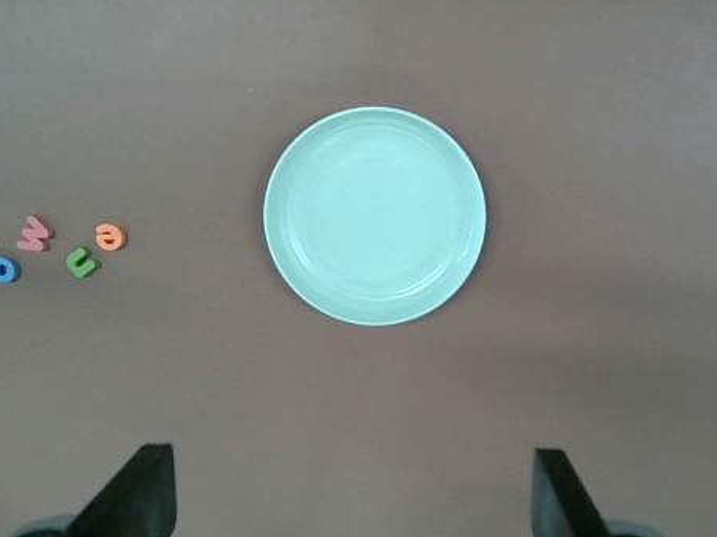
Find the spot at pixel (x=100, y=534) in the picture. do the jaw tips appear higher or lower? Higher
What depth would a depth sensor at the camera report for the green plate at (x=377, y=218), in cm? 56.6 cm
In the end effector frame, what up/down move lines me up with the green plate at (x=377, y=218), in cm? Up by 3.3 cm
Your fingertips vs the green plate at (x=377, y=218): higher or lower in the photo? Lower
